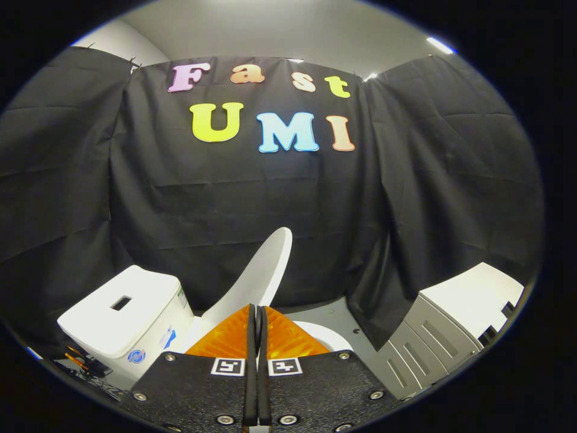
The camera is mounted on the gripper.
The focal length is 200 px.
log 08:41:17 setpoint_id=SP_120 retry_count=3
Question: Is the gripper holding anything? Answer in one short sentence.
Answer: The gripper doesn't appear to be holding anything.

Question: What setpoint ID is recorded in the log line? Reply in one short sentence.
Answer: The setpoint ID is SP_120.

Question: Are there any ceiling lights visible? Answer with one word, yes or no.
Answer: Yes

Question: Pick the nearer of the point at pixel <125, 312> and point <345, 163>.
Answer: The point at pixel <125, 312>.

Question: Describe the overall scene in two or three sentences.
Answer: A fisheye view shows a space enclosed by black curtains, with colourful letters spelling "Fast UMI" on the back one. A raised, curved white lid stands in the middle, with a white stool-like object on the left and a white unit with drawer-like fronts on the right. The black and orange jaws of a gripper are at the bottom.

